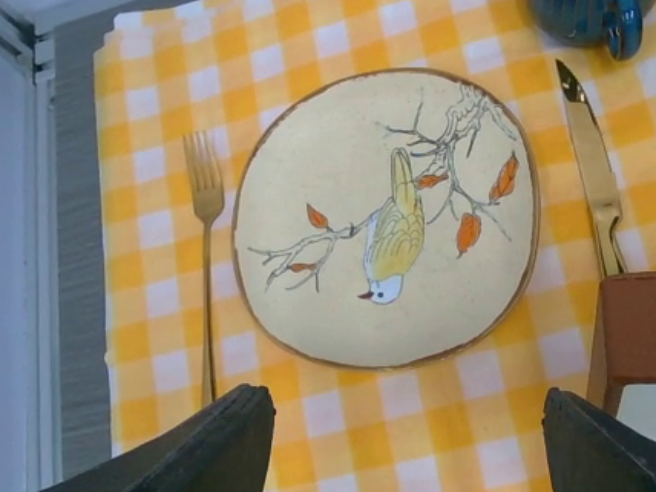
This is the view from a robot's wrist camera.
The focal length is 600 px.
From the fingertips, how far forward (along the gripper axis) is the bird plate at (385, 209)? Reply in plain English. The remaining forward travel before the fingers are even with the bird plate at (385, 209) is 22.3 centimeters.
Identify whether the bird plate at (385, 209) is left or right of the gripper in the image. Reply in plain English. To bring the tool in line with the bird plate at (385, 209), nudge it left.
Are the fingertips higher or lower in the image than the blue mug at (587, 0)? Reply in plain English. In the image, the fingertips appear lower than the blue mug at (587, 0).
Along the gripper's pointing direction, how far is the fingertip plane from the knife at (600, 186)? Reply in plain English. The along-axis distance from the fingertips to the knife at (600, 186) works out to 21.9 centimeters.
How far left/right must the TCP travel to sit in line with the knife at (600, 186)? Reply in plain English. The lateral offset of the knife at (600, 186) from the gripper fingertips is 11.6 centimeters to the right.
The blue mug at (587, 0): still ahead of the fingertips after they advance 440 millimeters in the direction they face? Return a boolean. False
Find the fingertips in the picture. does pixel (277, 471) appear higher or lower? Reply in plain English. Pixel (277, 471) is lower in the picture.
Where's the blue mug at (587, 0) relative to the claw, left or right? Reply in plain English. With respect to the fingers, the blue mug at (587, 0) is located on the right.
